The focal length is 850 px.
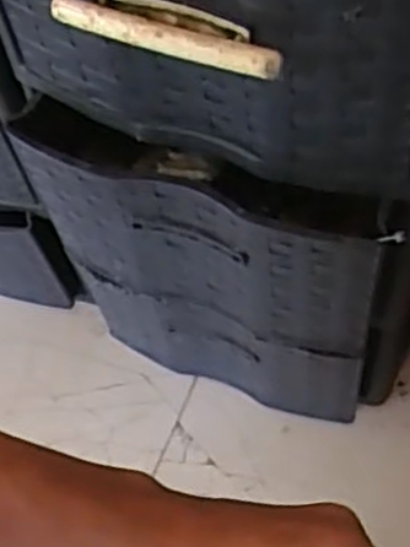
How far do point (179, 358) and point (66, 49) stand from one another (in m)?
0.43

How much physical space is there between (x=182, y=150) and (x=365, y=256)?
0.16 m

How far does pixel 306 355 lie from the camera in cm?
75.4

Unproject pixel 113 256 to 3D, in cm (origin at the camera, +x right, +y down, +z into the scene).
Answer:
(-8.0, -1.4, 74.8)

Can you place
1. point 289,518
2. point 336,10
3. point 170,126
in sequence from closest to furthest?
point 289,518 → point 336,10 → point 170,126

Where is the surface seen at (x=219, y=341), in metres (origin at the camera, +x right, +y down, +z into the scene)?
(0.014, 0.067, 0.829)

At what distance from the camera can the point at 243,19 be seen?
1.567 ft

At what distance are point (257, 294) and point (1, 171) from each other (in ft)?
0.94

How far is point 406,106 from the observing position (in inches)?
19.74

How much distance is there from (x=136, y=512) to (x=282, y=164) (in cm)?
29.2

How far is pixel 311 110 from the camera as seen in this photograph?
0.52 meters

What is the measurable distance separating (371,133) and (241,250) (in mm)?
152

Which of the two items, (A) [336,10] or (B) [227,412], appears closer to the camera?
(A) [336,10]

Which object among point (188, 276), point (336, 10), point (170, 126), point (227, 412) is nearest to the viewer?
point (336, 10)

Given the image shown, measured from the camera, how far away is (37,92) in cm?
65.7

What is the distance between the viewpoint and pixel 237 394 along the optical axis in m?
0.93

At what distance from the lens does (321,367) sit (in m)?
0.77

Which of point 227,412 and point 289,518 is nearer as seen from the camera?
point 289,518

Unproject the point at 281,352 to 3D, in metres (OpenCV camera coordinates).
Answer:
(0.070, 0.073, 0.771)

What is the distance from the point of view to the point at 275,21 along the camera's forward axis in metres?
0.47

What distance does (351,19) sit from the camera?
450mm

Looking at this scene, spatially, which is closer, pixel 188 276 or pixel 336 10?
pixel 336 10

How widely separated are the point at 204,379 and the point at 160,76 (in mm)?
463
